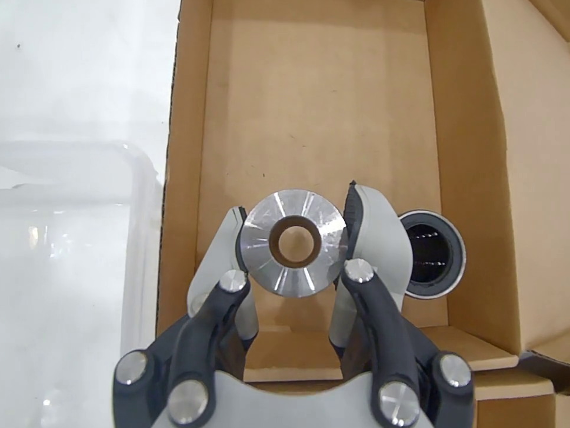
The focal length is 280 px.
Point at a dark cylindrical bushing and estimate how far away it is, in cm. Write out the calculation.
Position in the image: (430, 261)
Edge pixels: (430, 211), (438, 297)
Size in the image = sqrt((438 - 430)^2 + (297 - 211)^2) = 86 px
True size: about 4.9 cm
Depth = focal length * true size / size in the image = 280 * 4.9 / 86 = 16.0 cm
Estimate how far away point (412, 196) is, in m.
0.23
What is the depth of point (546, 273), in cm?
18.2
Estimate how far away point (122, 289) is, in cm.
20.9
